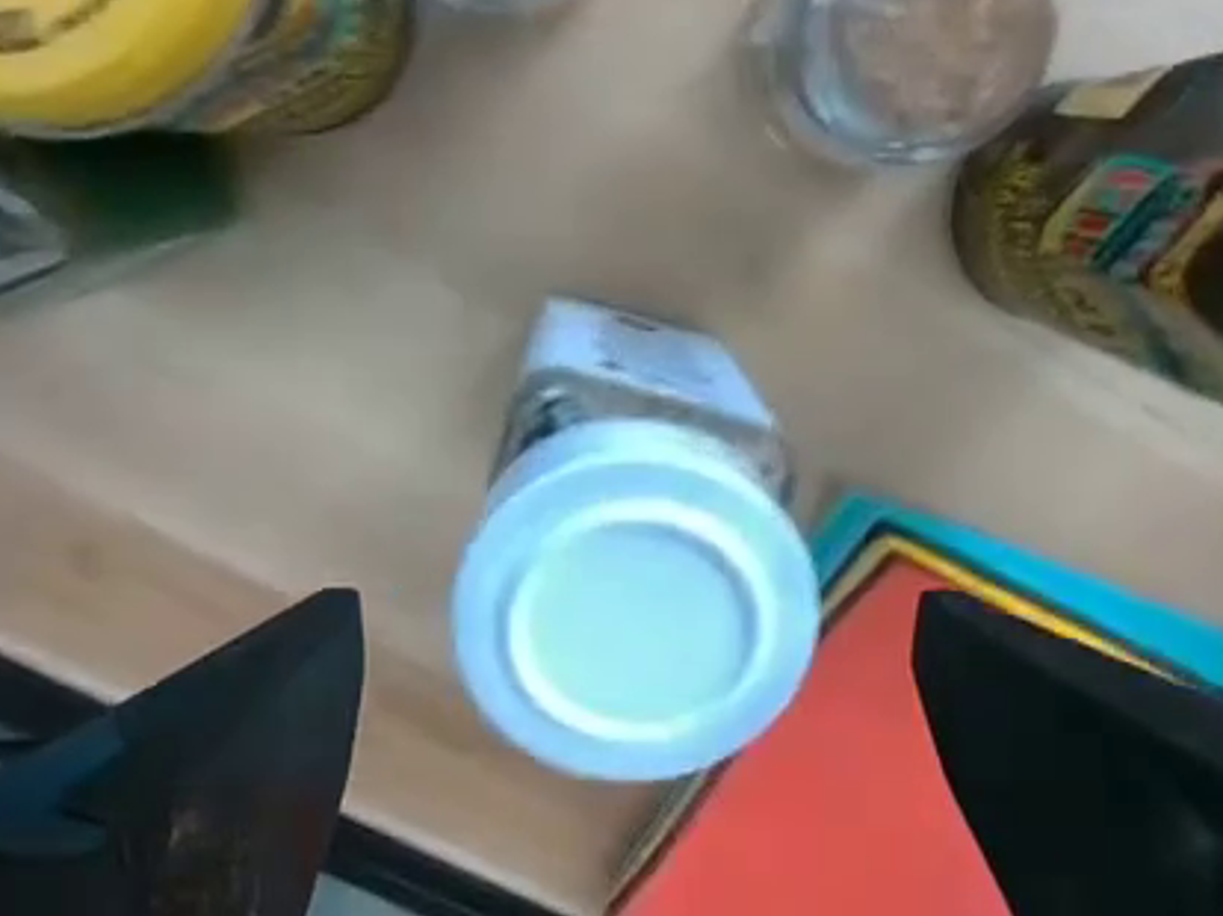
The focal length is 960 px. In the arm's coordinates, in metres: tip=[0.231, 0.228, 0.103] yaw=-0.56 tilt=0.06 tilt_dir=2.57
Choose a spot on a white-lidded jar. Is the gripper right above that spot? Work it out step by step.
White-lidded jar: pixel (630, 613)
Where the gripper would land: (643, 602)
Offset right in the picture ≈ -0.002 m
Offset up in the picture ≈ -0.001 m
Picture right, in the arm's axes = (cos(yaw), sin(yaw)) = (cos(-0.56), sin(-0.56)) = (0.847, -0.531)
Picture up, in the arm's axes = (-sin(yaw), cos(yaw)) = (0.531, 0.847)
Move = offset right × picture right + offset up × picture up = -0.002 × (0.847, -0.531) + (-0.001) × (0.531, 0.847) = (-0.002, 0.000) m
Target = tip + move = (0.231, 0.228) + (-0.002, 0.000) = (0.229, 0.228) m
Distance to move = √((-0.002)² + 0.000²) = 0.002 m
Lined up (within 0.02 m)? 0.002 < 0.02, so yes
